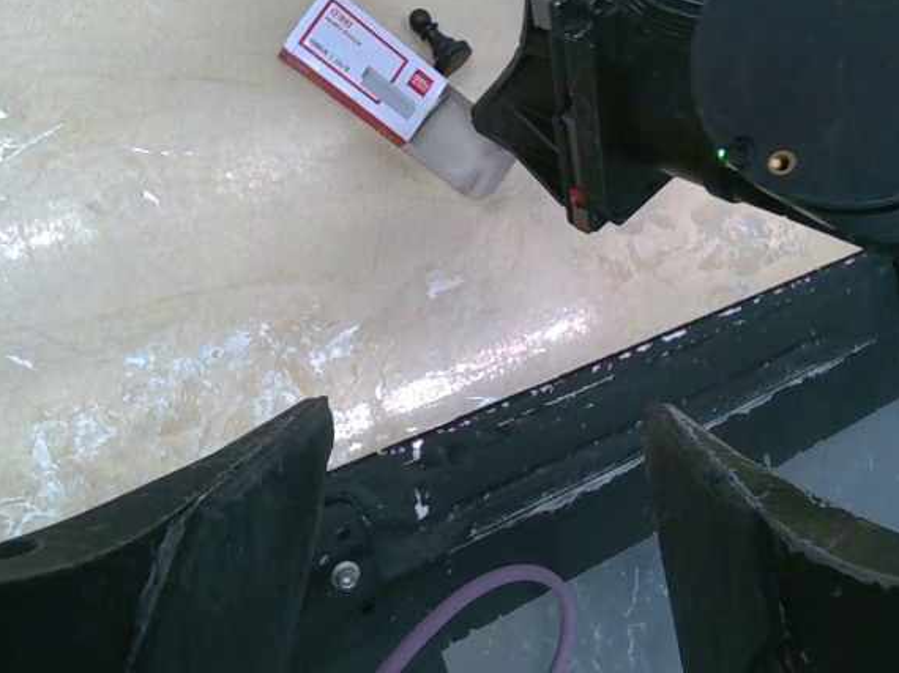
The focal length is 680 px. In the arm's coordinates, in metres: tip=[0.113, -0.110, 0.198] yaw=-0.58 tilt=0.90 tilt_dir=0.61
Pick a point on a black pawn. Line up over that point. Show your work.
Black pawn: at (451, 51)
Spot straight below the gripper: (332, 340)
Error right in the image: about 0.052 m
Error up in the image: about 0.138 m
Image right, in the arm's axes = (cos(yaw), sin(yaw)) = (cos(-0.58), sin(-0.58)) = (0.836, -0.548)
Image up, in the arm's axes = (-sin(yaw), cos(yaw)) = (0.548, 0.836)
Move = error right * image right + error up * image up = 0.052 * (0.836, -0.548) + 0.138 * (0.548, 0.836) = (0.119, 0.087) m
Goal = tip + move = (0.113, -0.110) + (0.119, 0.087) = (0.232, -0.023) m
Length of the move = sqrt(0.119^2 + 0.087^2) = 0.147 m
Lined up before moving (within 0.02 m)? 0.147 >= 0.02, so no
